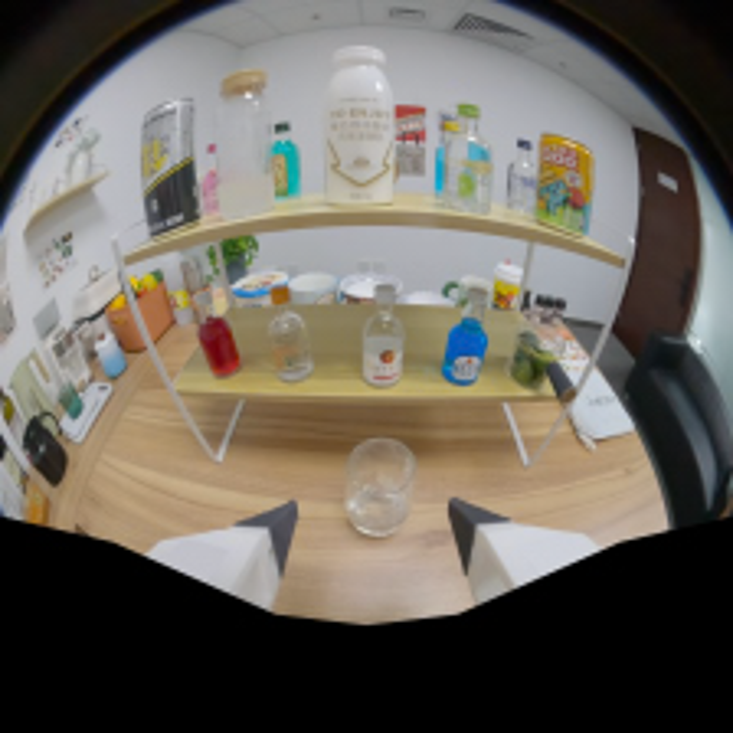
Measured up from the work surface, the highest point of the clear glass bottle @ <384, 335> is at twenty-six centimetres.
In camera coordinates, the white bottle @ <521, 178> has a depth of twenty-two centimetres.
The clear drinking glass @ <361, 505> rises fourteen centimetres from the work surface.
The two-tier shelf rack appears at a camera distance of thirty-seven centimetres.
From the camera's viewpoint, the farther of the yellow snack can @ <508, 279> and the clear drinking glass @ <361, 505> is the yellow snack can.
